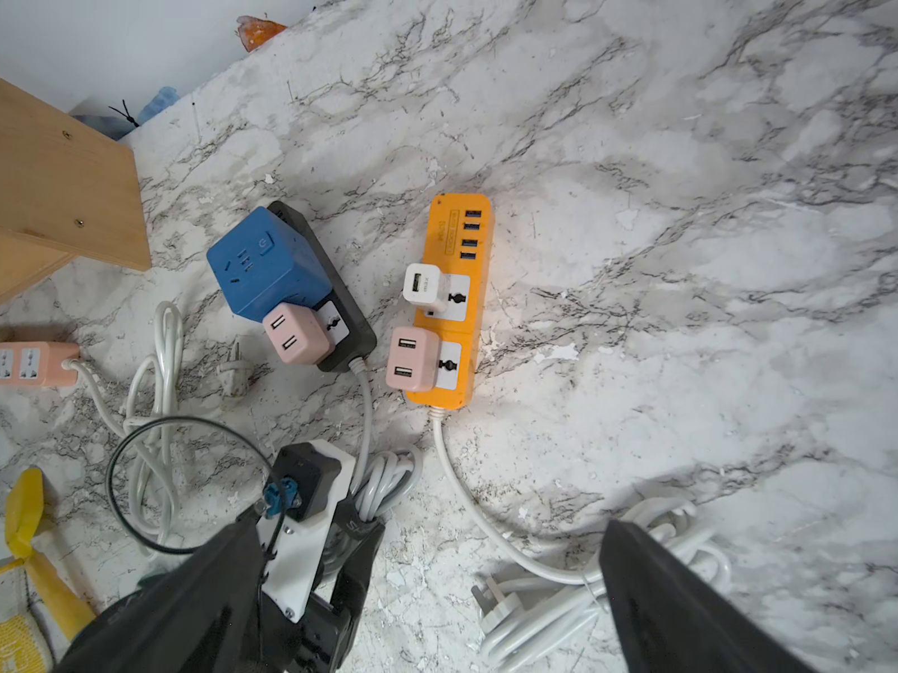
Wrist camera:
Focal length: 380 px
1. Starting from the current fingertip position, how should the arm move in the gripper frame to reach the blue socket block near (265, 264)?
0.115 meters to the left, 0.007 meters up and 0.205 meters forward in the gripper frame.
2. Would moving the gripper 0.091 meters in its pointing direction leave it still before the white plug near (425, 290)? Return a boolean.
true
